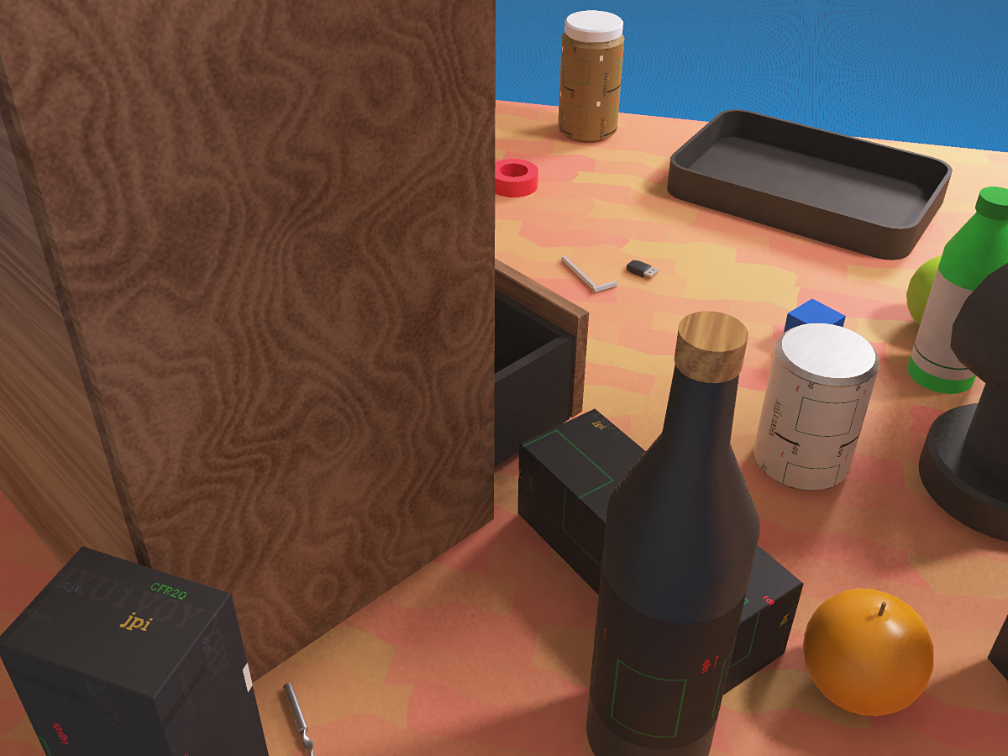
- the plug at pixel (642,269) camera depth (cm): 104.0
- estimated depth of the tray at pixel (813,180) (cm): 119.7
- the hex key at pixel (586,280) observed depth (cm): 102.8
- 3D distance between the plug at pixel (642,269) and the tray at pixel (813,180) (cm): 28.9
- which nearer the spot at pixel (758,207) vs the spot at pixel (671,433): spot at pixel (671,433)
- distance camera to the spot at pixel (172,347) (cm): 50.6
